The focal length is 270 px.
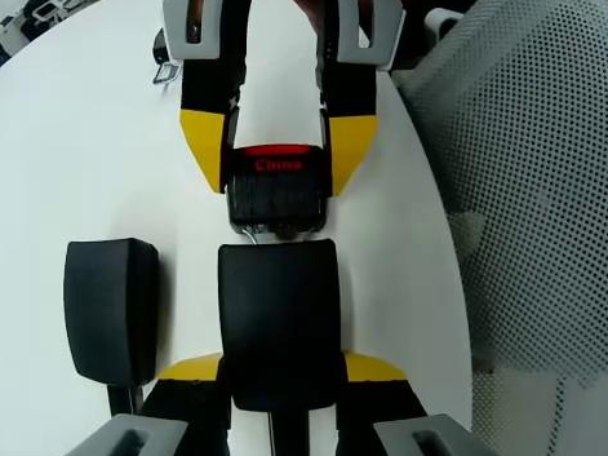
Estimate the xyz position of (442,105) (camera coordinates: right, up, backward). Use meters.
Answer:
(0.103, 0.088, -0.168)

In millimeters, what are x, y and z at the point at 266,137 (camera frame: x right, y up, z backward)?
(-23, 58, -168)

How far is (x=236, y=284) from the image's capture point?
10.6cm

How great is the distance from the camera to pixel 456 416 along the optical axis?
11.4 centimetres

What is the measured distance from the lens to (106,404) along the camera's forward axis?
0.105 metres

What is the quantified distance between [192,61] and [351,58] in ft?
0.208

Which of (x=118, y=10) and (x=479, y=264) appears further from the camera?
(x=118, y=10)

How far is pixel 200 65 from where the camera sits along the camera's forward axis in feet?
0.295

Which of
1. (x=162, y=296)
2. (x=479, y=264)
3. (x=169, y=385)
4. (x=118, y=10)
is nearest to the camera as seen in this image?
(x=169, y=385)

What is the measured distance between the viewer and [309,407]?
0.317 feet

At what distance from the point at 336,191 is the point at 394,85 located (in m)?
0.123

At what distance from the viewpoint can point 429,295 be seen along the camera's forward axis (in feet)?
0.455

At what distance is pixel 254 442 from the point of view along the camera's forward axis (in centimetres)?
10.8

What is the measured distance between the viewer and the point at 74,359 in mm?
94

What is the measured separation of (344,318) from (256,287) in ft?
0.173

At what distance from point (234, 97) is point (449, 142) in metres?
0.149

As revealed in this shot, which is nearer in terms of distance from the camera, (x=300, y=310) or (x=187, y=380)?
(x=187, y=380)

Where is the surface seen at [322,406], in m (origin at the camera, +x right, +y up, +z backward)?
(0.009, -0.074, -0.097)

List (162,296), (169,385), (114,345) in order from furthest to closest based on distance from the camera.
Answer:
(162,296), (114,345), (169,385)

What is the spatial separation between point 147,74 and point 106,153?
0.298ft

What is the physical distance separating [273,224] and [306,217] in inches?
0.62

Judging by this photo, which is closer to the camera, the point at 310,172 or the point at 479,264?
the point at 310,172

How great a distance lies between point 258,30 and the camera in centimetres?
21.4
